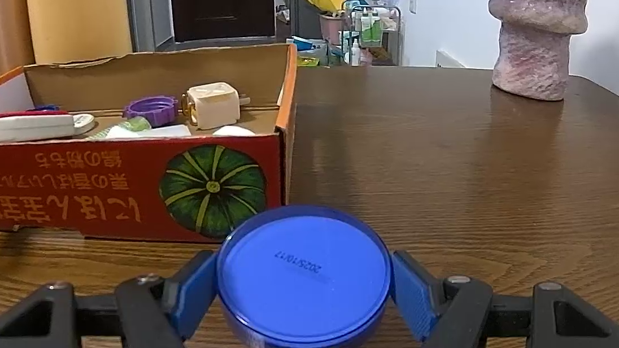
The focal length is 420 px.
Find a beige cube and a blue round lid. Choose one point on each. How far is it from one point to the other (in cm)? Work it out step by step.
Beige cube: pixel (213, 105), depth ~ 38.7 cm
Blue round lid: pixel (304, 275), depth ~ 13.3 cm
Difference across the image ~ 12.3 cm
Depth difference = 38.7 - 13.3 = 25.4 cm
Total distance = sqrt(difference across the image**2 + depth difference**2) = sqrt(12.3**2 + 25.4**2) = 28.2 cm
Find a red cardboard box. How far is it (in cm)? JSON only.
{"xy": [188, 189], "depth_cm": 22.1}
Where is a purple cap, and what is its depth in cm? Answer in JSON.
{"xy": [160, 110], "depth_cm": 39.0}
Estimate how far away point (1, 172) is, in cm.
21.5
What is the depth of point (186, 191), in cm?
22.2
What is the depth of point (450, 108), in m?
0.444
